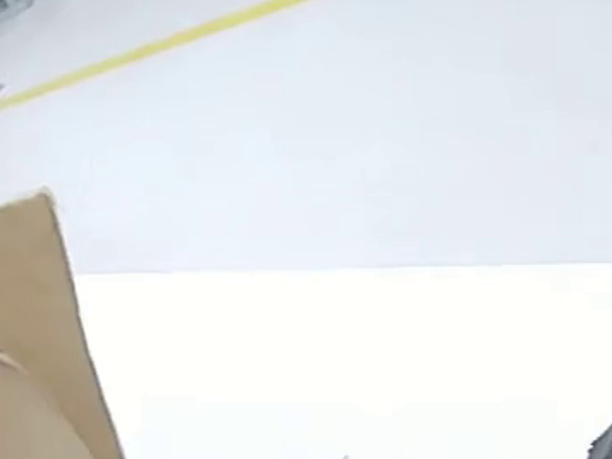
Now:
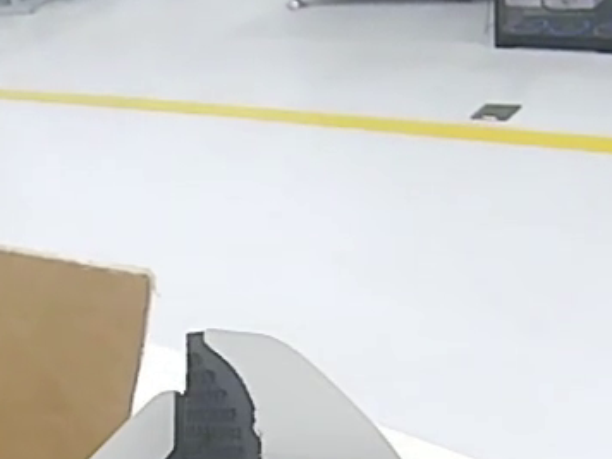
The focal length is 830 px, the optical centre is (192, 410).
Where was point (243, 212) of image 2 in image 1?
[287, 113]
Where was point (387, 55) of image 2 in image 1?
out of view
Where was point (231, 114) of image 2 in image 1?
[245, 22]
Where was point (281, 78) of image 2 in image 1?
out of view
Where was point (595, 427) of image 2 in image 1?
out of view
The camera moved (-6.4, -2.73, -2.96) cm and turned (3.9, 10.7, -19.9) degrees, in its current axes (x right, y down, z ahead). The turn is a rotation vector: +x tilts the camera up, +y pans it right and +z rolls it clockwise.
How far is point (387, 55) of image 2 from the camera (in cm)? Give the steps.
Match in image 1: out of view, so can't triangulate
Estimated depth ≈ 288.1 cm
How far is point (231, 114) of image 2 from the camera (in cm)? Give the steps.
Match in image 1: (245, 22)
Lens distortion: too large to triangulate
Estimated depth ≈ 279.0 cm
